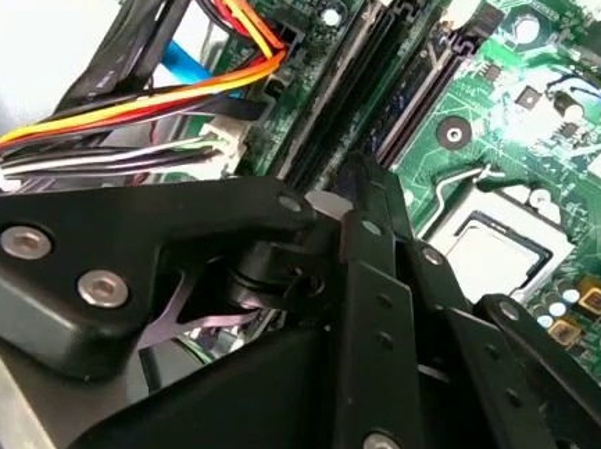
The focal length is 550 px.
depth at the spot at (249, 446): 66 mm
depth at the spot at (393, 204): 150 mm
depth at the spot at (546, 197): 187 mm
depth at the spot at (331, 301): 99 mm
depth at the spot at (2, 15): 205 mm
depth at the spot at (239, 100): 154 mm
